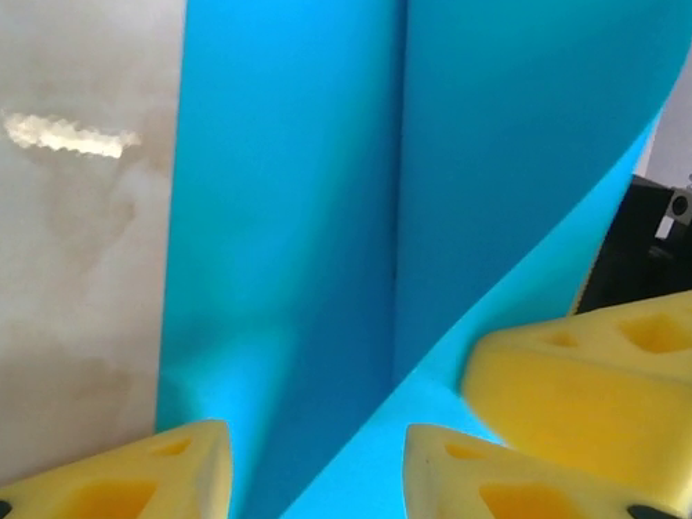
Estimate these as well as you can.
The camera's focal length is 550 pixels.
Q1. Tell me the distance from the viewpoint to pixel (554, 331). [metres]
A1. 0.093

Q2. Tell me the distance from the viewpoint to the paper near (296, 191). [metres]
A2. 0.104

Q3. Tell me the distance from the viewpoint to pixel (125, 199). [metres]
A3. 0.075

Q4. Tell me the distance from the viewpoint to pixel (413, 185). [metres]
A4. 0.122

Q5. Tell me the distance from the viewpoint to pixel (659, 246). [metres]
A5. 0.153

Q6. Tell me the distance from the viewpoint to pixel (406, 301). [metres]
A6. 0.126

